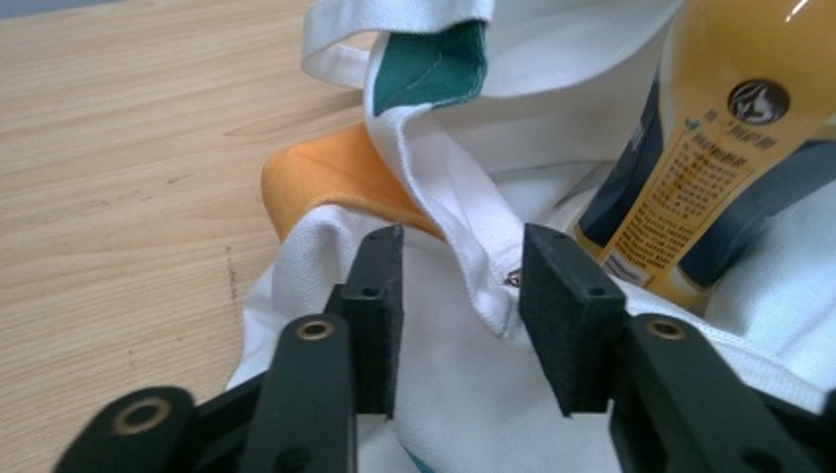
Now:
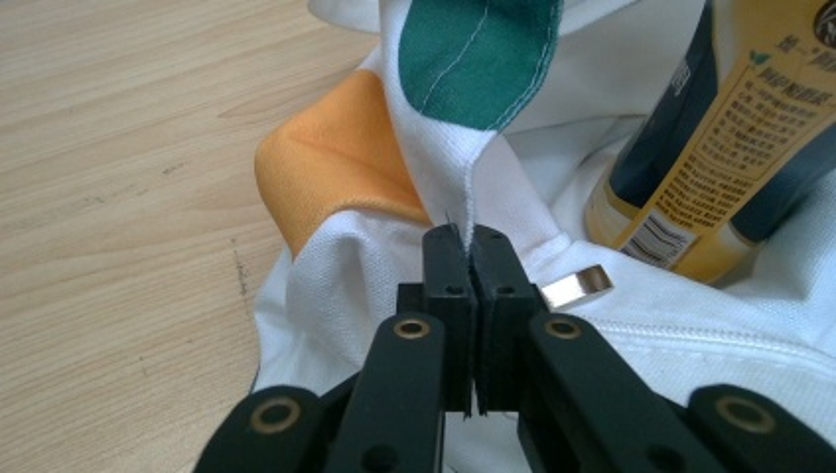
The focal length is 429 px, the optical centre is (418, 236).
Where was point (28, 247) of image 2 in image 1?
[32, 240]
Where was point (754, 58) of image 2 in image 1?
[688, 124]
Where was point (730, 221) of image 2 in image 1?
[678, 264]
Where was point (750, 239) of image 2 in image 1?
[697, 282]
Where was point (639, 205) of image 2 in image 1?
[602, 245]
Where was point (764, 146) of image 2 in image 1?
[700, 199]
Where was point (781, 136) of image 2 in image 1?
[713, 192]
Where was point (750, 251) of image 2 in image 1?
[698, 294]
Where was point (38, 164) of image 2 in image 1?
[50, 164]
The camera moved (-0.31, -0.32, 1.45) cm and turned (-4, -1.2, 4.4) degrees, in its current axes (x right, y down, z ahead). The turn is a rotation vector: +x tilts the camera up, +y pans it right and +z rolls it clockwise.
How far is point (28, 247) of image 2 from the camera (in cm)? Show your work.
In image 1: (32, 240)
Lens distortion: small
Without the rotation = (32, 240) rotated by (4, 1.2, -4.4) degrees = (48, 239)
Parallax in x = 48 - 28 = 20 px
Pixels from centre = 48 - 418 = -370 px
Depth = (focal length * move right - pixels from centre * move ahead) / parallax = (429 * (-0.31) - (-370) * 1.45) / 20 = (-132.99 - (-536.5)) / 20 = 403.51 / 20 = 20.2 cm
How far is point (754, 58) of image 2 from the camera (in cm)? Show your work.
In image 1: (688, 124)
Lens distortion: small
Without the rotation = (688, 124) rotated by (4, 1.2, -4.4) degrees = (696, 68)
Parallax in x = 696 - 754 = -58 px
Pixels from centre = 696 - 418 = 278 px
Depth = (focal length * move right - pixels from centre * move ahead) / parallax = (429 * (-0.31) - 278 * 1.45) / (-58) = (-132.99 - 403.1) / (-58) = -536.09 / (-58) = 9.2 cm
